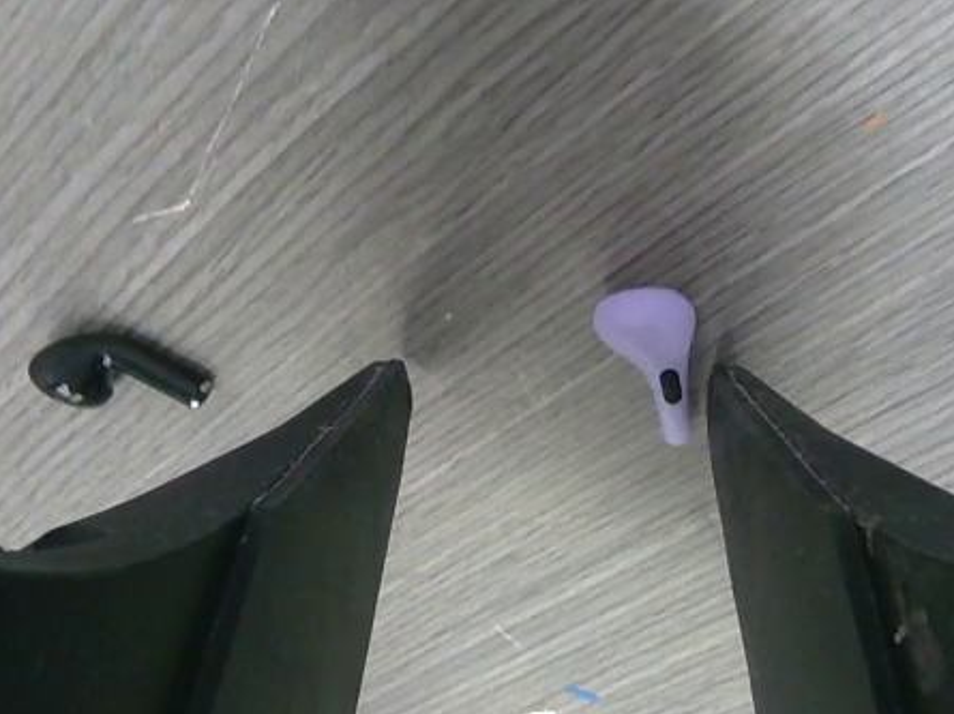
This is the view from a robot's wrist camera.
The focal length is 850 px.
Prompt: Is the gripper's aim off the earbud @ <76, 369> by no more than 4 centimeters?
A: No
B: Yes
Response: A

